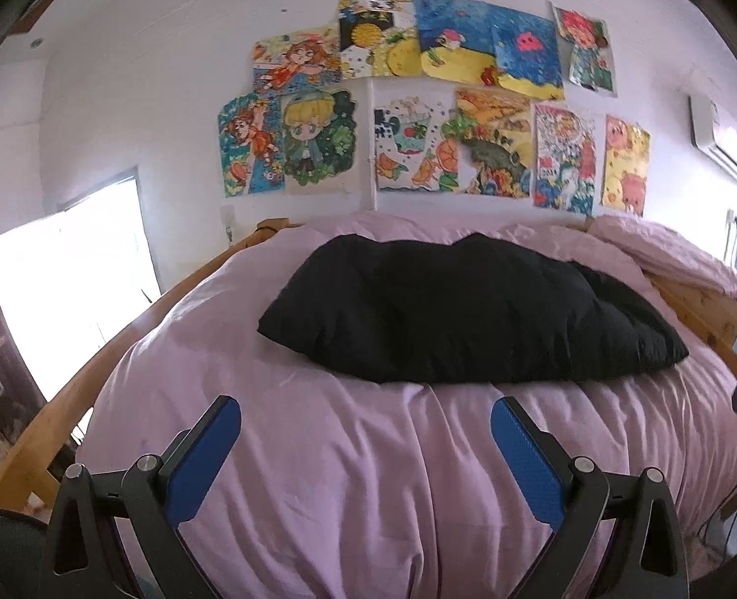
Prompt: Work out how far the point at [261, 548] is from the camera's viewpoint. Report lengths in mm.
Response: About 148 mm.

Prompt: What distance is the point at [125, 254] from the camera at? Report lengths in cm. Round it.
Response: 107 cm.

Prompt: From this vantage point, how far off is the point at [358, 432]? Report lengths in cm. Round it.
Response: Close to 24 cm.

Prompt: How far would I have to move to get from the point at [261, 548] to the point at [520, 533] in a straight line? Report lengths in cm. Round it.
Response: About 19 cm apart.

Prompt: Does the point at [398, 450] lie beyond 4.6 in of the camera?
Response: Yes.

